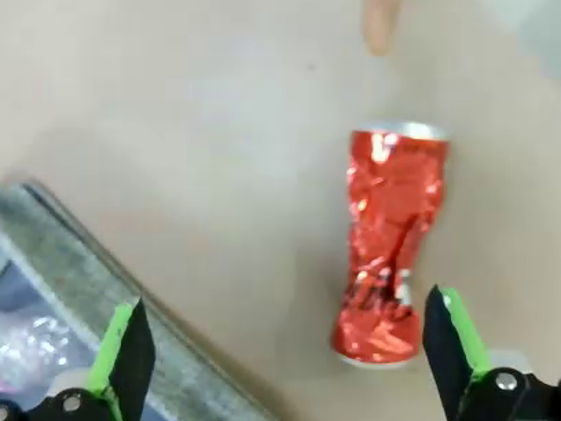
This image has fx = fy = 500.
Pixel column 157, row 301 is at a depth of 31.6 centimetres.
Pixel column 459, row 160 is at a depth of 27.9 centimetres.
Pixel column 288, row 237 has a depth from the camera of 29.9 centimetres.
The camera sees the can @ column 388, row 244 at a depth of 25.2 centimetres.
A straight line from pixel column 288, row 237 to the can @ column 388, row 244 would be 6.9 centimetres long.
